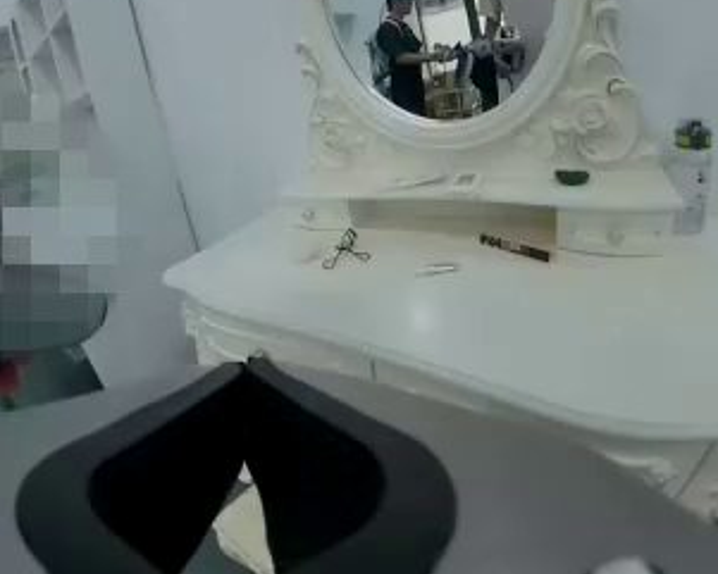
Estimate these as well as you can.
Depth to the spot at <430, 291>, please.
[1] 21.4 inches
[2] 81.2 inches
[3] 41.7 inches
[1]
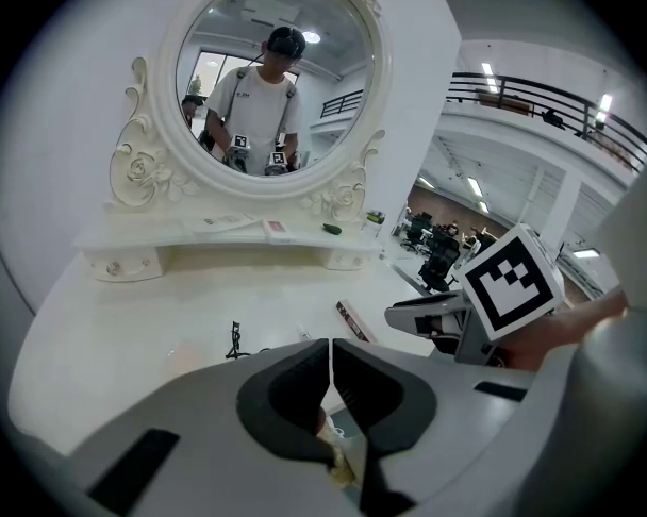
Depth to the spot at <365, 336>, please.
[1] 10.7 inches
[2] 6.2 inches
[1]
